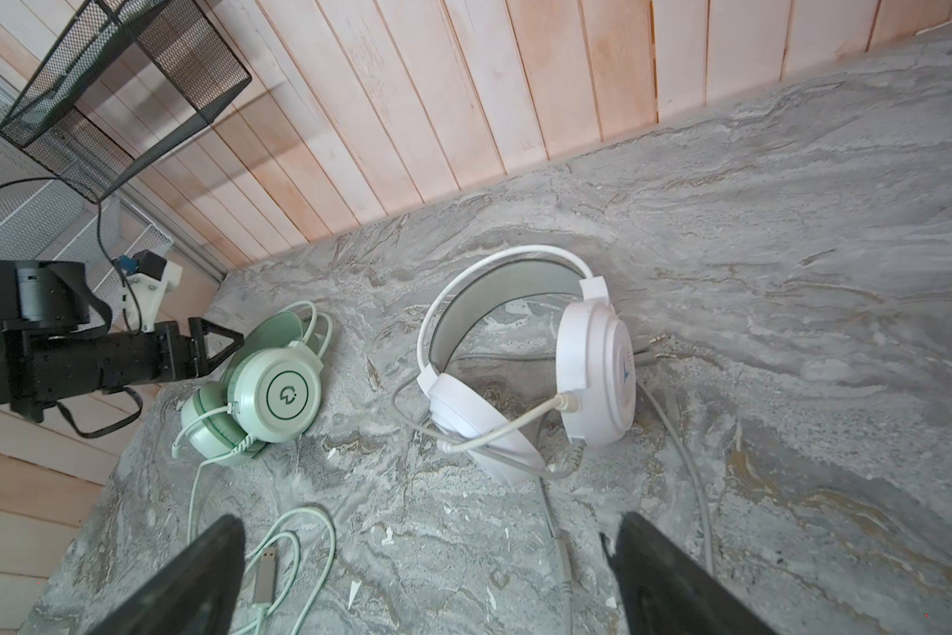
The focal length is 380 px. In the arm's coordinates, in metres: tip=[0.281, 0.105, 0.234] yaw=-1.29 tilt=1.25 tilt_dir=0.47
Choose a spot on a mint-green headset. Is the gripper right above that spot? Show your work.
Mint-green headset: at (222, 438)
Where the gripper would land: (594, 621)
Offset right in the image: about -0.355 m
Offset up in the image: about 0.172 m
Image right, in the arm's axes = (cos(yaw), sin(yaw)) = (cos(-1.29), sin(-1.29)) = (0.277, -0.961)
Image up, in the arm's axes = (-sin(yaw), cos(yaw)) = (0.961, 0.277)
Move = offset right * image right + offset up * image up = -0.355 * (0.277, -0.961) + 0.172 * (0.961, 0.277) = (0.067, 0.389) m
New position = tip + move = (0.281, 0.105) + (0.067, 0.389) = (0.348, 0.494) m
Length of the move = sqrt(0.067^2 + 0.389^2) = 0.395 m
Lined up (within 0.02 m)? 0.395 >= 0.02, so no
